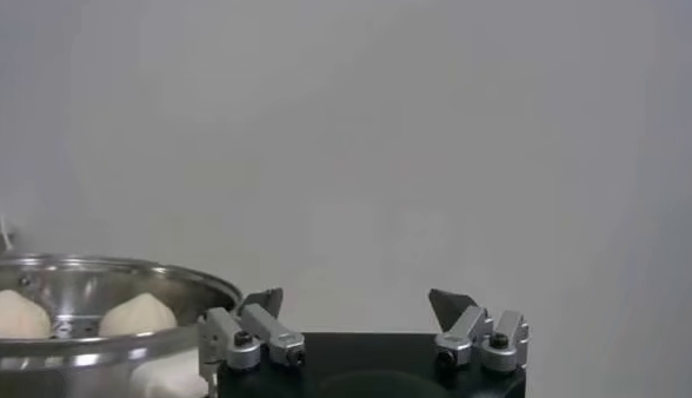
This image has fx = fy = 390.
Q1. Along the viewing direction, how far away is the surface at [594, 196]?
A1. 48.1cm, roughly.

Q2. Along the viewing direction, how far away is the surface at [30, 139]?
A2. 80.9cm, roughly.

Q3. Along the viewing direction, how far away is the surface at [650, 174]?
A3. 46.7cm, roughly.

Q4. Along the viewing direction, how far away is the surface at [569, 87]?
A4. 50.6cm, roughly.

Q5. Along the viewing direction, how far away is the surface at [4, 141]?
A5. 83.4cm, roughly.

Q6. Along the viewing direction, how far away is the surface at [191, 134]?
A6. 68.1cm, roughly.

